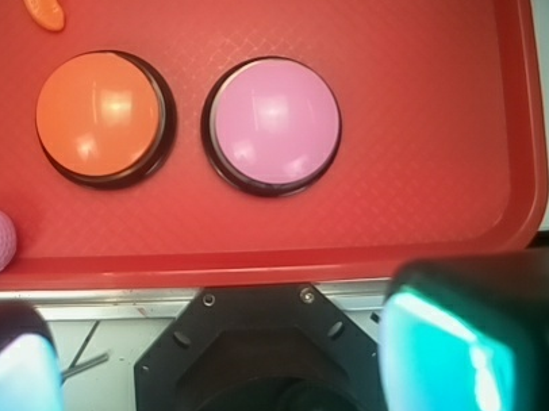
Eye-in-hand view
To keep a tool well away from the pink button near column 273, row 125, on which side of the orange dome button near column 100, row 116 should it wait, right or left in the image? Answer: left
If I exchange the positions of the pink button near column 273, row 125 and the orange dome button near column 100, row 116, which way does the orange dome button near column 100, row 116 travel in this photo, left or right? Answer: right
